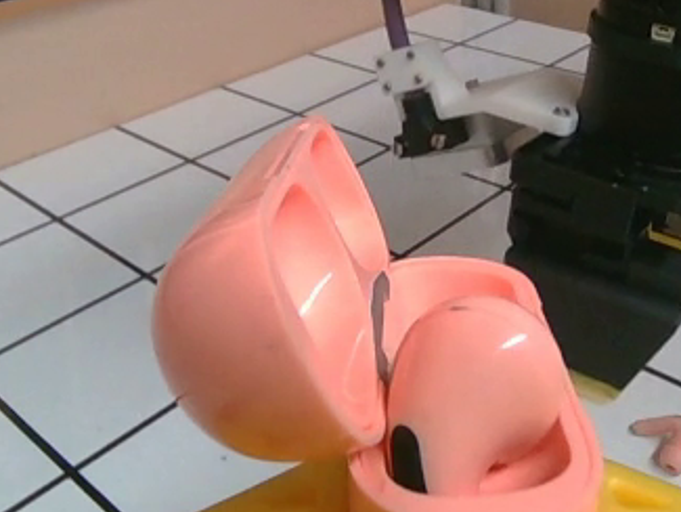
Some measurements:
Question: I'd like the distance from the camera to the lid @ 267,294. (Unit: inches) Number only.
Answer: 2.3

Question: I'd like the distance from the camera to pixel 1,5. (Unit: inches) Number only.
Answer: 22.4

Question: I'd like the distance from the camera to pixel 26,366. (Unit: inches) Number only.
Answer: 16.5

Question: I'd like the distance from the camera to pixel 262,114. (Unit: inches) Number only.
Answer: 25.7

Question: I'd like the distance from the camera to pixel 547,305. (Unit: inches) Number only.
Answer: 10.7

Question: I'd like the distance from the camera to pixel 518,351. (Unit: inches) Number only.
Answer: 2.7

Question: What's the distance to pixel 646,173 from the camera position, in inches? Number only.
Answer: 9.6

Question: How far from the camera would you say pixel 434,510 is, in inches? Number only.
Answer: 2.5

